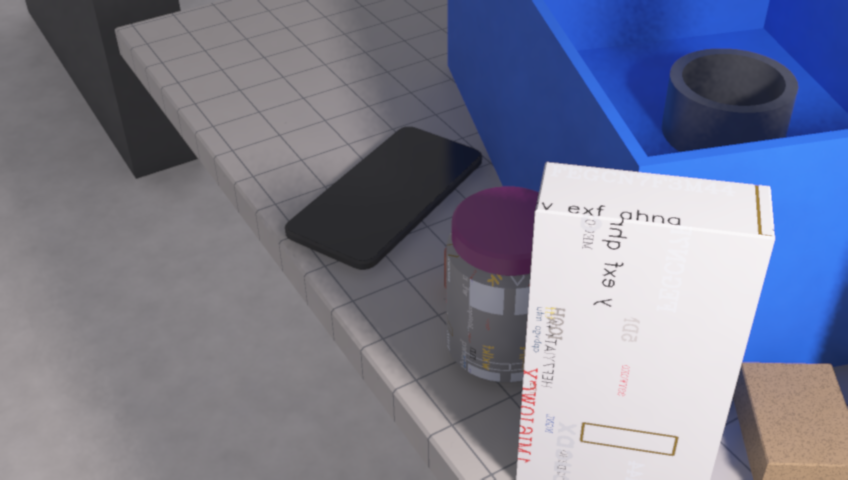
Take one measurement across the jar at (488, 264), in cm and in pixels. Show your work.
Real size: about 11.1 cm
Endpoints: (480, 376), (495, 187)
Apparent size = sqrt((495 - 480)^2 + (376 - 187)^2) = 190 px
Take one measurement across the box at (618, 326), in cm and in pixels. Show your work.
Real size: about 9.6 cm
Endpoints: (528, 320), (748, 336)
Apparent size = sqrt((748 - 528)^2 + (336 - 320)^2) = 221 px
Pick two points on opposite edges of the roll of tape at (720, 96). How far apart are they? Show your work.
Real size: about 9.6 cm
Endpoints: (665, 104), (797, 86)
Apparent size = sqrt((797 - 665)^2 + (104 - 86)^2) = 133 px
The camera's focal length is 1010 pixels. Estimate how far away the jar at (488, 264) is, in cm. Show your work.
Depth = focal length * real size / apparent size = 1010 * 11.1 / 190 = 59.0 cm
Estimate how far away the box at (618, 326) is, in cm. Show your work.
Depth = focal length * real size / apparent size = 1010 * 9.6 / 221 = 43.9 cm
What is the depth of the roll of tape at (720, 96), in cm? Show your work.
Depth = focal length * real size / apparent size = 1010 * 9.6 / 133 = 72.9 cm
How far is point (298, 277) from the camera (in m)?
0.688
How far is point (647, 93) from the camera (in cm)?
83.7
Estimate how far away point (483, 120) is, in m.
0.777
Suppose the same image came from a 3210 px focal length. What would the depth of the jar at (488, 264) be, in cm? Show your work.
Depth = focal length * real size / apparent size = 3210 * 11.1 / 190 = 187.5 cm
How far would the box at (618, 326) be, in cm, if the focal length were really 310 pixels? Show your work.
Depth = focal length * real size / apparent size = 310 * 9.6 / 221 = 13.5 cm
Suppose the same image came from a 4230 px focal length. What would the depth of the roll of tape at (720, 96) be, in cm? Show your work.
Depth = focal length * real size / apparent size = 4230 * 9.6 / 133 = 305.3 cm
